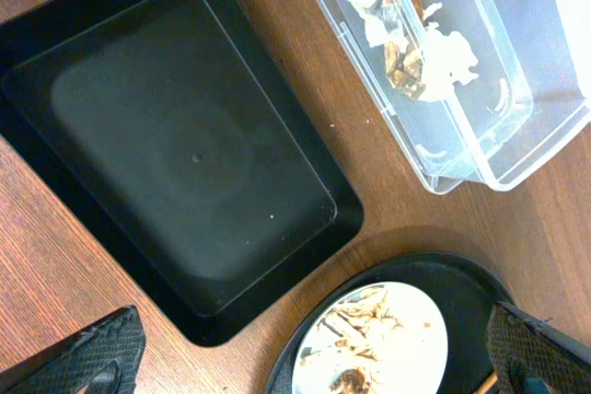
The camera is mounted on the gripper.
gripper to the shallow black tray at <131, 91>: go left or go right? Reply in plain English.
The lateral correction needed for the shallow black tray at <131, 91> is to the left.
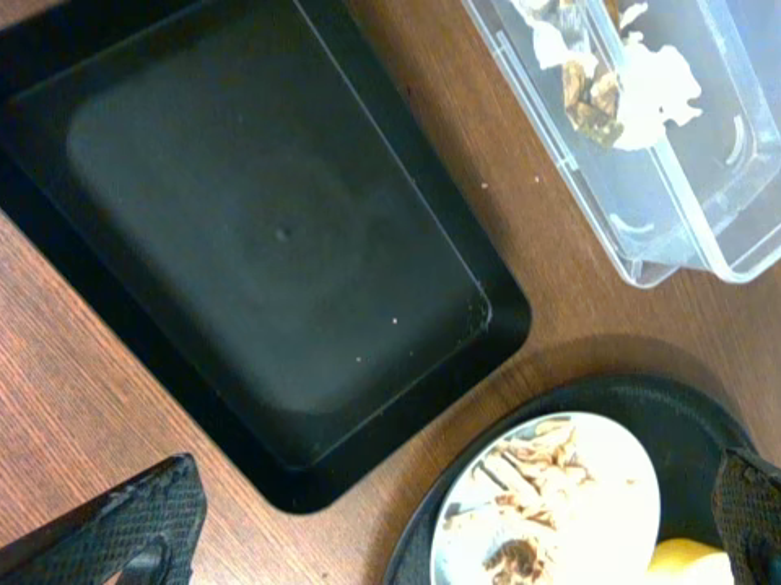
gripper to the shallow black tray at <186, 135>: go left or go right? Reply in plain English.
The lateral correction needed for the shallow black tray at <186, 135> is to the left.
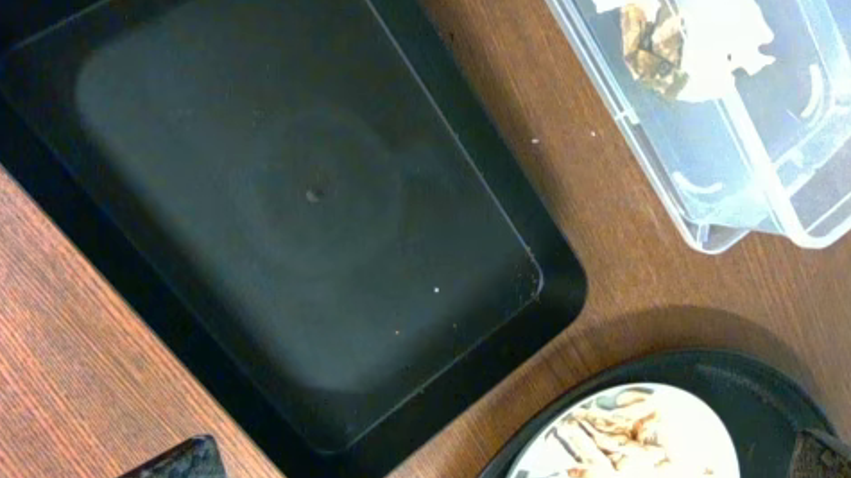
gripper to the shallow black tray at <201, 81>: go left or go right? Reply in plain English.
The lateral correction needed for the shallow black tray at <201, 81> is to the left.
